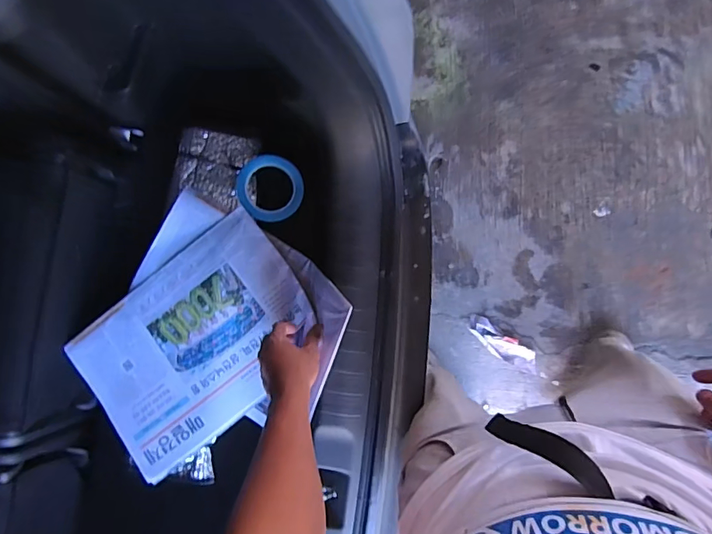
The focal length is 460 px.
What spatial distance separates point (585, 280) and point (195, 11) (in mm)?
1155

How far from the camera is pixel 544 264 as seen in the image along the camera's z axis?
1.316 m

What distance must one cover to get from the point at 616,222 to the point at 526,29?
0.627m

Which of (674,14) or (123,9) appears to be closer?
(123,9)

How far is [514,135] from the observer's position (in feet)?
4.484

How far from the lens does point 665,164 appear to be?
52.17 inches

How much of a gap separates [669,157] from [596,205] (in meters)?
0.230

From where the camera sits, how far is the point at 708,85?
1.352 meters

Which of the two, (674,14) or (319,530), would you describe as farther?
(674,14)

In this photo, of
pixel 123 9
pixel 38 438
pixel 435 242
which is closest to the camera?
pixel 123 9

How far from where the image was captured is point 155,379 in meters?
0.750

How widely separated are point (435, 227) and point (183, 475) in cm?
91.6

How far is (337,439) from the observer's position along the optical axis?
67.3cm

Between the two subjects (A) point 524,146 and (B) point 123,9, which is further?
(A) point 524,146

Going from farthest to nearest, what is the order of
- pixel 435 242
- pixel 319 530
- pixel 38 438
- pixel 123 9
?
1. pixel 435 242
2. pixel 38 438
3. pixel 123 9
4. pixel 319 530

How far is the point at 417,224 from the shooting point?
77.4cm

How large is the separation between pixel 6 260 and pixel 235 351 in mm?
372

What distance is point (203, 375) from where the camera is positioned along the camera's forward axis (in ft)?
2.418

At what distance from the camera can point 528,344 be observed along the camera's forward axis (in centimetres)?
131.6

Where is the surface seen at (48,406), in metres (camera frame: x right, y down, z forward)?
(-0.502, 0.228, 0.707)

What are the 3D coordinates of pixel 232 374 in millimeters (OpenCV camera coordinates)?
(-205, 178, 740)

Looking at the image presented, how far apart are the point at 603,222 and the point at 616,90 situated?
1.277 feet

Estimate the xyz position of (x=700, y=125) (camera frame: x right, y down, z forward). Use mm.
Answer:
(950, -393, 1343)
